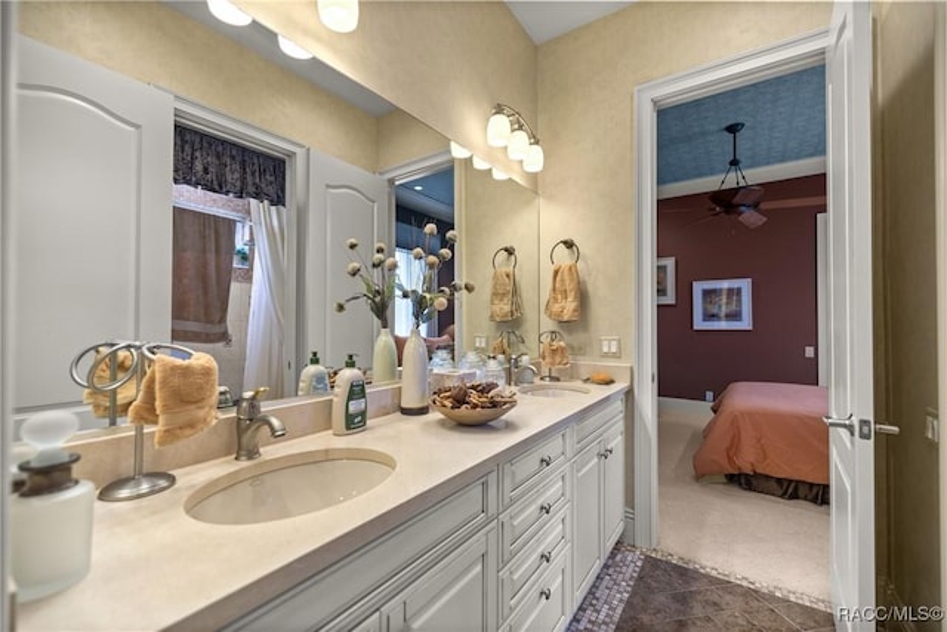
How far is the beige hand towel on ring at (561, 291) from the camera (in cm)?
249.6
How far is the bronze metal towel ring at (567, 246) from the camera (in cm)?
254.8
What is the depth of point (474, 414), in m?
1.332
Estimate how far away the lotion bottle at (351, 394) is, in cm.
126.1
